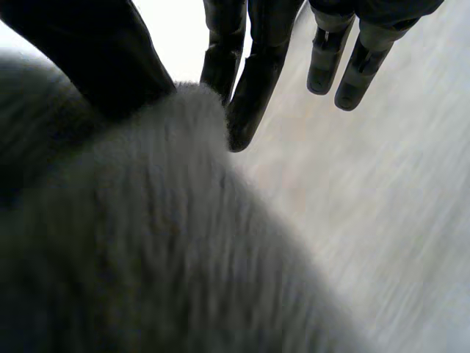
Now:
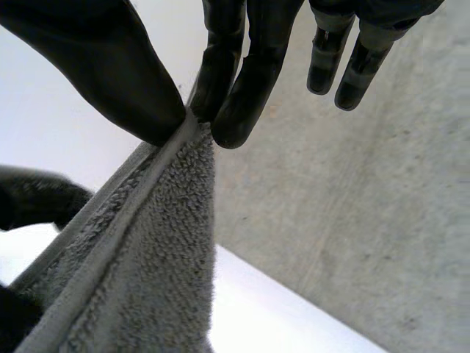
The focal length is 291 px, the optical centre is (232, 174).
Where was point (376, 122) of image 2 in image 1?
[433, 241]
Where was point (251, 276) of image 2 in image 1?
out of view
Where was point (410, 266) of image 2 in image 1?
out of view
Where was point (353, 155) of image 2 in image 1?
[399, 282]
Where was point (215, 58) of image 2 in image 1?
on the gripper
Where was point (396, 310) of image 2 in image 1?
out of view
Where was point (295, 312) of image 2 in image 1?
out of view
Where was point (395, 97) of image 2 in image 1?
[461, 212]
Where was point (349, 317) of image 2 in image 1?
out of view
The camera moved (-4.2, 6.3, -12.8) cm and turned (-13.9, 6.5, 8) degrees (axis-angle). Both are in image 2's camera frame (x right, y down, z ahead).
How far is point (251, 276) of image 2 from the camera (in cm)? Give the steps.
Match in image 1: out of view, so can't triangulate
Depth: about 68.9 cm
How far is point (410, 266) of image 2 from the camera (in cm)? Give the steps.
Match in image 1: out of view, so can't triangulate
Depth: about 56.4 cm
